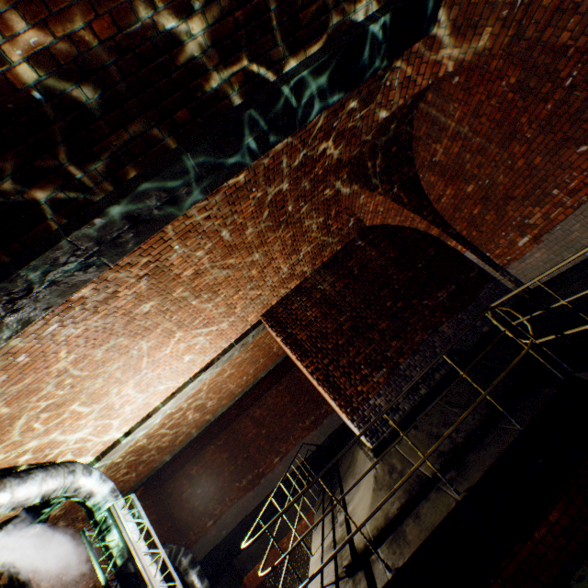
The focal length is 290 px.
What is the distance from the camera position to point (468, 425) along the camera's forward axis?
193 inches

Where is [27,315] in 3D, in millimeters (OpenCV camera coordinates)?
(-2491, 202, 2744)

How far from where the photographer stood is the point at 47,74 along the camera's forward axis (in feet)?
6.41

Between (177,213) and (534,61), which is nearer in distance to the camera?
(177,213)

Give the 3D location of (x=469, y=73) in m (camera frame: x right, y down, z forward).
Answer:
(2.82, -3.56, 4.73)

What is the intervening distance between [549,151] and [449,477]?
520 cm

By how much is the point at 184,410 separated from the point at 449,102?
34.7 feet

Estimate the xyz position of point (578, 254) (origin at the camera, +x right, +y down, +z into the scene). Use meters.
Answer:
(2.87, -0.40, 2.96)

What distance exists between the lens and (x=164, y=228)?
3355mm

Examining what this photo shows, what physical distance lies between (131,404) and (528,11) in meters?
8.83

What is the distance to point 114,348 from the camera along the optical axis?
4.79m

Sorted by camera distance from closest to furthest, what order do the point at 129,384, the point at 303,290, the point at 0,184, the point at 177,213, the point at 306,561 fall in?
the point at 0,184 < the point at 177,213 < the point at 129,384 < the point at 303,290 < the point at 306,561

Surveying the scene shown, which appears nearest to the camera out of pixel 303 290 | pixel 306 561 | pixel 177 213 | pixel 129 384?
pixel 177 213

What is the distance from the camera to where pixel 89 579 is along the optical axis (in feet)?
30.4

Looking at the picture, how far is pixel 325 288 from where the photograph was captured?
732 cm

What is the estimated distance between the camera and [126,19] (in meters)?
2.03

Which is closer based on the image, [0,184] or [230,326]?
[0,184]

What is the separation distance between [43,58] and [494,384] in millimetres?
5748

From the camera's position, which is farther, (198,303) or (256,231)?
(198,303)

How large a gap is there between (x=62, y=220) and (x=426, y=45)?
15.7 feet

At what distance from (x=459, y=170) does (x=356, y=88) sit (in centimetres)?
339

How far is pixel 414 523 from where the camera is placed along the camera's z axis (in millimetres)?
4027

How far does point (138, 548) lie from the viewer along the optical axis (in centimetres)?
572
